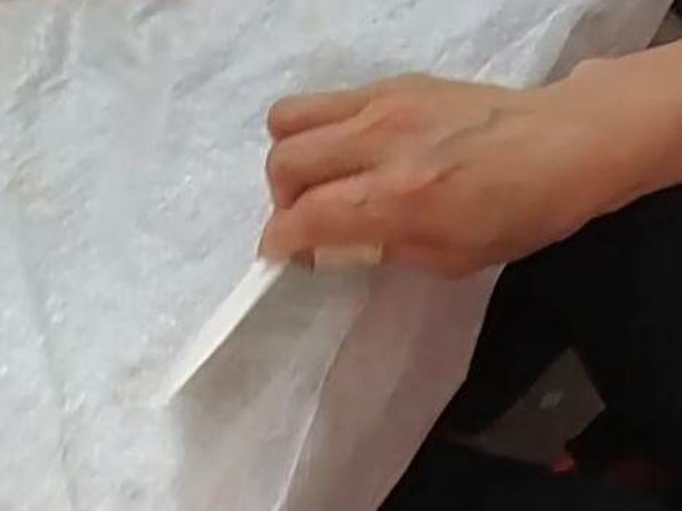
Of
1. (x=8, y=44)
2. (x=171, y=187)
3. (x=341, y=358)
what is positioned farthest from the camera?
(x=8, y=44)

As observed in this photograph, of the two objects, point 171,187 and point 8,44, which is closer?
point 171,187

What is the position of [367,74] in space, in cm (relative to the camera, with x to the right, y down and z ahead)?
(1.2, -7.8, 37.8)

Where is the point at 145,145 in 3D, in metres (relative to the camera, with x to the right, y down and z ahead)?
(-0.081, -0.046, 0.370)

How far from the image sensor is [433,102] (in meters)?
0.289

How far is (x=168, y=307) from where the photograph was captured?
329 millimetres

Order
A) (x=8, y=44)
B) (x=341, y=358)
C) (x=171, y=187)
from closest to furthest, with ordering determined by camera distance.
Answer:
(x=341, y=358) < (x=171, y=187) < (x=8, y=44)

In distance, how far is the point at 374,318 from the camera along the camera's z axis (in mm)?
334

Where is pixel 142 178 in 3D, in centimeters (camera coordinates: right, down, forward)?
(-8.1, -3.1, 36.1)

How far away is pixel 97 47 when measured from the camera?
1.320 feet

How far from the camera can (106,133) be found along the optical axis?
0.375 m

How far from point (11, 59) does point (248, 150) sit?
0.385 ft

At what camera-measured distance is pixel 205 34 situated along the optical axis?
394 mm

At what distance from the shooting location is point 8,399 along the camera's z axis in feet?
1.004

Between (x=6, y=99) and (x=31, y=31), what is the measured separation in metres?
0.043

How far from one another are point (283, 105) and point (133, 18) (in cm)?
13.8

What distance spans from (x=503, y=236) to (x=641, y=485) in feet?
0.790

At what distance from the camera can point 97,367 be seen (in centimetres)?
31.7

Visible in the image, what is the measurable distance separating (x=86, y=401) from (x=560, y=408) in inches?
31.98

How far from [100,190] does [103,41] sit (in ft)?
0.278

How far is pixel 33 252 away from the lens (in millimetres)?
342

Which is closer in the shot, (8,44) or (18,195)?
(18,195)
